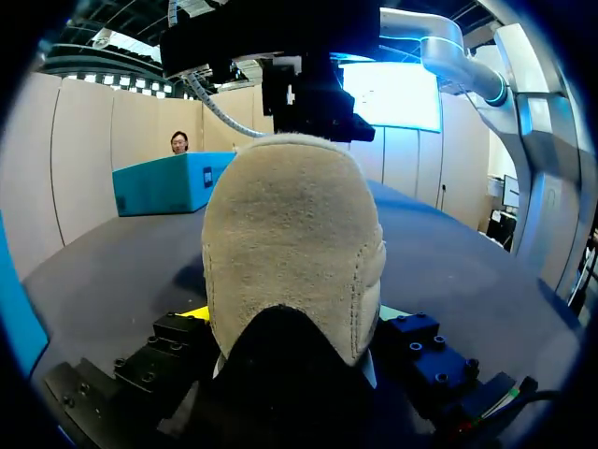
1. Given pixel (212,321) and pixel (249,94), return the one closer to the camera.
Pixel (212,321).
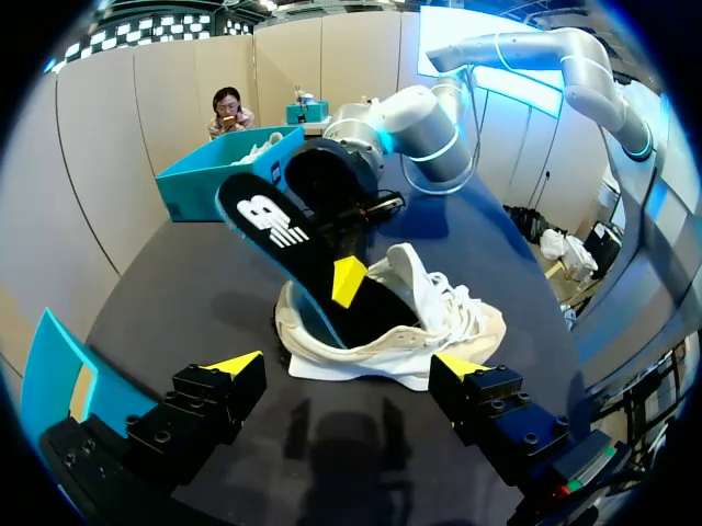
2. Given pixel (156,226) and pixel (331,423), return the one closer to the camera.
Pixel (331,423).
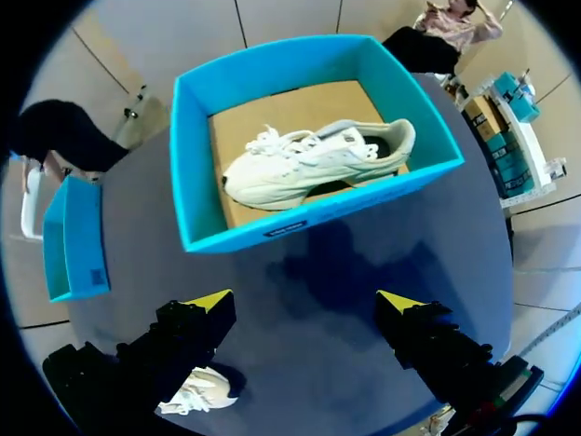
3. Given pixel (350,283) and pixel (165,313), return the one closer to the camera.
Pixel (165,313).
